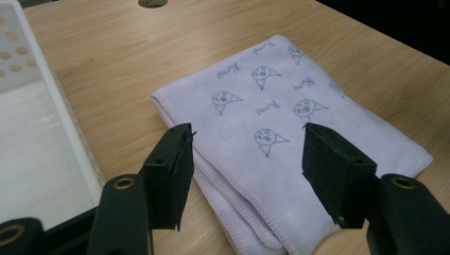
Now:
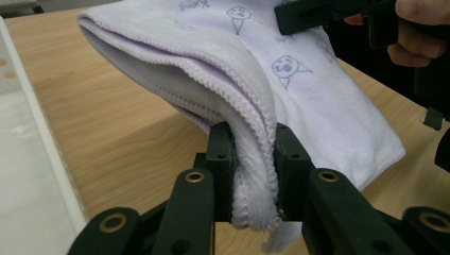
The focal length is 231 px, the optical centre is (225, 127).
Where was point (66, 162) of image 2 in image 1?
[91, 152]
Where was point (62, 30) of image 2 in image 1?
[80, 16]
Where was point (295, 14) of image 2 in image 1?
moved
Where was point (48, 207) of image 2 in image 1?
[77, 199]
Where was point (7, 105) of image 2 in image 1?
[32, 95]
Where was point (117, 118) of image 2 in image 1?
[140, 105]
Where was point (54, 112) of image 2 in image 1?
[77, 100]
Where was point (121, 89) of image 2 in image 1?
[143, 75]
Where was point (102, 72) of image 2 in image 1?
[122, 58]
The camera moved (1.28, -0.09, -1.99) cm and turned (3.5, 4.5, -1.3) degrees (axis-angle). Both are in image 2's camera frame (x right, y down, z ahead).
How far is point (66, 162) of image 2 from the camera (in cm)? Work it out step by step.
Same point in image 1: (91, 152)
Lens distortion: small
Without the rotation = (91, 152) rotated by (-3.5, -4.5, 1.3) degrees = (64, 165)
Parallax in y = 165 - 162 = 3 px, too small to triangulate
Depth by eye ≈ 21.7 cm
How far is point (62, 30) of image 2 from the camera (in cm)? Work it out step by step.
Same point in image 1: (80, 16)
Lens distortion: small
Without the rotation = (80, 16) rotated by (-3.5, -4.5, 1.3) degrees = (61, 24)
Parallax in y = 24 - 30 = -6 px, too small to triangulate
Depth by eye ≈ 36.4 cm
